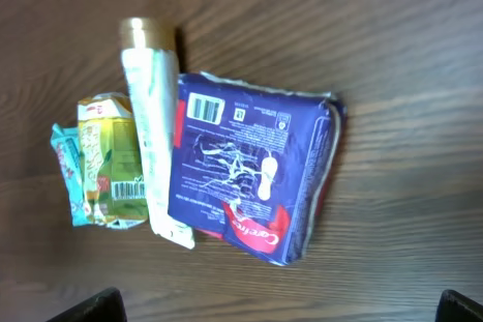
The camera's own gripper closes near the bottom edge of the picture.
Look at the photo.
(1) Is the tool tip left of the packet located at (64, 140)?
Solution: No
(2) find the forward offset of the packet located at (64, 140) from the fingertips along the gripper's axis
Solution: 0.291 metres
